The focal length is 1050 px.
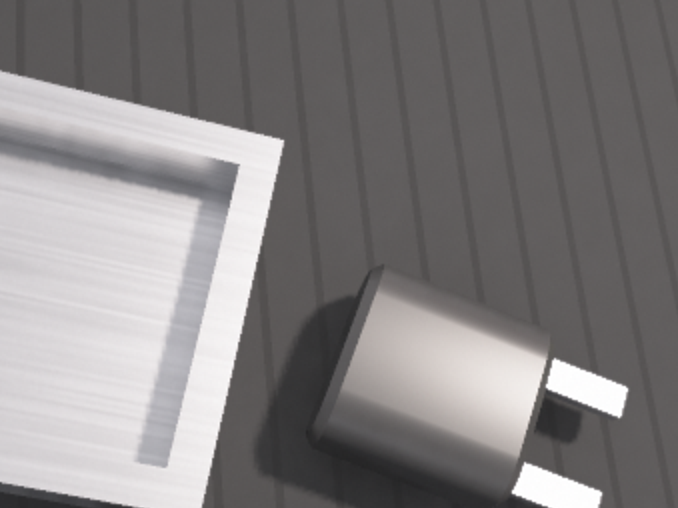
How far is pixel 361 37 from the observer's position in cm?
24.2

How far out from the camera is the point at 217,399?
0.193 metres

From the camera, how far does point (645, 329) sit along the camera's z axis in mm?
229

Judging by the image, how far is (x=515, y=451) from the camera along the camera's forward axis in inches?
7.53

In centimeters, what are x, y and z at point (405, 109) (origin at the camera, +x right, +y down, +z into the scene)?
(1.5, -3.3, 23.8)

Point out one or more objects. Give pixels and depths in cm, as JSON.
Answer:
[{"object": "tray", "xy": [9, 277], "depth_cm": 20.8}]

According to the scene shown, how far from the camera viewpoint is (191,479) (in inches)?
7.37

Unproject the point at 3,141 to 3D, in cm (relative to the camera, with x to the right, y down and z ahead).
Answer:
(-6.7, -2.3, 21.6)

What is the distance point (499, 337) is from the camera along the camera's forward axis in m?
0.198

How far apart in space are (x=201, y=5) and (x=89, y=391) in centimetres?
9.0

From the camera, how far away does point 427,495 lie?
210 mm

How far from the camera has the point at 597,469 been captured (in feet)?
0.712
